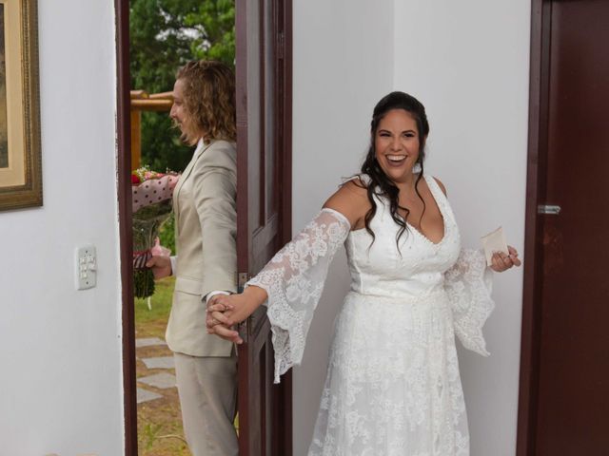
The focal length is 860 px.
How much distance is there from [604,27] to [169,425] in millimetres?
2943

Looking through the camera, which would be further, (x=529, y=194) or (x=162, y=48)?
(x=162, y=48)

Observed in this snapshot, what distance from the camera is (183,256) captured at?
285cm

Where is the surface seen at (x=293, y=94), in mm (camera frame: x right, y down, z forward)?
(-38, -465, 2975)

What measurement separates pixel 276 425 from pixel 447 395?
2.27ft

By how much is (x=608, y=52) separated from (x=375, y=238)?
1427 mm

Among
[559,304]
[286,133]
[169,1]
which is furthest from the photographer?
[169,1]

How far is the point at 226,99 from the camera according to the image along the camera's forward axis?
9.47ft

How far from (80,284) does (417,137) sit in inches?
43.0

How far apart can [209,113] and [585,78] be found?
5.00ft

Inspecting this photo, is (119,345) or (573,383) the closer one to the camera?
(119,345)

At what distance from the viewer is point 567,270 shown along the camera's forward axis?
136 inches

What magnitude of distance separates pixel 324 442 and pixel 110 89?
1.25m

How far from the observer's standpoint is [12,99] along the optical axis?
2.06 meters

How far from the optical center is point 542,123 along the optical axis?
3.39 metres

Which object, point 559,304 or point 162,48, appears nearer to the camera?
point 559,304

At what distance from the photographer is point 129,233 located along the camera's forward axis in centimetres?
247

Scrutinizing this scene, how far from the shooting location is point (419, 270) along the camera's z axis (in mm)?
2596

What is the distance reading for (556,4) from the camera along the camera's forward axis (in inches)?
133

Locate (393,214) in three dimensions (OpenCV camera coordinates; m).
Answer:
(0.27, -0.04, 2.57)

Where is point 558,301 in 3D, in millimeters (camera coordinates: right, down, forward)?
(1033, 301, 3486)

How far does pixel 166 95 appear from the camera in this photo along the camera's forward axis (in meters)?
5.14

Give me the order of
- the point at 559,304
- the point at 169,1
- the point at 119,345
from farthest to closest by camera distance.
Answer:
the point at 169,1 > the point at 559,304 > the point at 119,345
